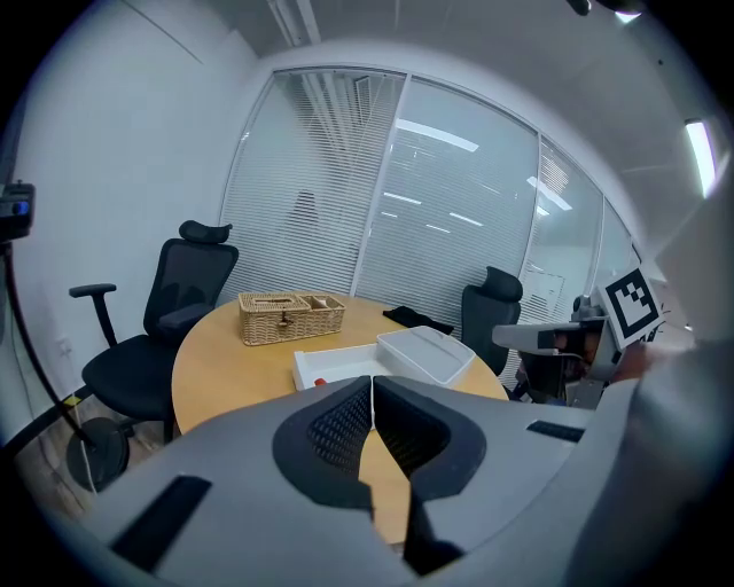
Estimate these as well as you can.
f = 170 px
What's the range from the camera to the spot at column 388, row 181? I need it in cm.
89.4 cm

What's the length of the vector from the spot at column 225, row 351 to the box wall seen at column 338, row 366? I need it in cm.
26.3 cm

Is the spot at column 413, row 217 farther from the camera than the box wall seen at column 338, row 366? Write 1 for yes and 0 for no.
1

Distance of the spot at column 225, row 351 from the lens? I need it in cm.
31.3 cm

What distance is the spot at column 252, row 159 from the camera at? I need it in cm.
87.0 cm

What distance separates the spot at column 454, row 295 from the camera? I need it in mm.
1015 mm

